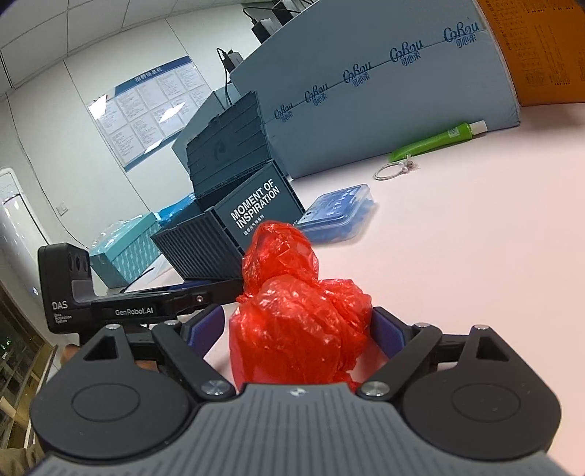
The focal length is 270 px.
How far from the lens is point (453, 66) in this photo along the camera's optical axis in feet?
0.809

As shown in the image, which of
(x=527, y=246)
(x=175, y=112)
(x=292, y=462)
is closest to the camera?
(x=292, y=462)

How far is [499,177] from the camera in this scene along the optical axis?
0.193 meters

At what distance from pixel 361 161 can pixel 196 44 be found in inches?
109.03

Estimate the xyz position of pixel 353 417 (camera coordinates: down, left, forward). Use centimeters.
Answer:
(3.5, -1.1, 4.6)

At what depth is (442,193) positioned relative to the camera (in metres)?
0.226

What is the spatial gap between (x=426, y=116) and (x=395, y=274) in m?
0.265

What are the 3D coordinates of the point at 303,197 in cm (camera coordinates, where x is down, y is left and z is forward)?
(-7.2, -1.1, 43.1)

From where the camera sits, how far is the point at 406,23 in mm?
240

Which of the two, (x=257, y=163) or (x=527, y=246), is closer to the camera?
(x=527, y=246)

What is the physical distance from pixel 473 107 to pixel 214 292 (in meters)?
0.367

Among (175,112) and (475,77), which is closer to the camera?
(475,77)

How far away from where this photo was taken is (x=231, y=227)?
0.813 ft

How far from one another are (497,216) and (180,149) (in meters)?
0.917

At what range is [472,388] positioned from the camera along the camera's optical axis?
48mm

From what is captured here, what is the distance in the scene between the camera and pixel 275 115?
0.472 meters

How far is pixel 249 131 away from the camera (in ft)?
1.017

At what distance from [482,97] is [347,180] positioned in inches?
9.21

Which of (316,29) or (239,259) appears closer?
(239,259)

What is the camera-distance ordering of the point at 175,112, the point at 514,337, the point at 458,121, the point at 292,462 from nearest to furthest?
1. the point at 292,462
2. the point at 514,337
3. the point at 458,121
4. the point at 175,112

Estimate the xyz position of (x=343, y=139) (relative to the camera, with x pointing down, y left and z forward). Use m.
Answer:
(-0.172, -0.078, 0.427)

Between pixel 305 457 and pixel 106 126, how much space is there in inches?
96.37

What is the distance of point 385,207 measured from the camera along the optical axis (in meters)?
0.264
